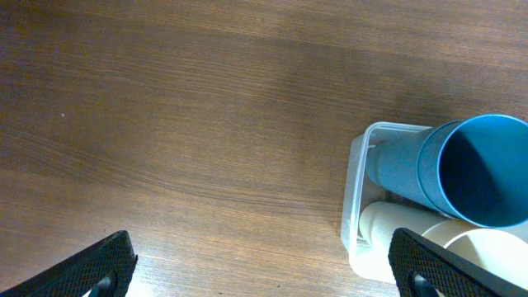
Relative to my fingertips, how far to the side is the blue cup? Report lengths in m. Answer in a sentence.
Answer: It comes to 0.213 meters right.
Distance from the jaw tips to the blue cup along the approach axis? Report lengths in m. Tell me briefly.
Answer: Estimated 0.189 meters.
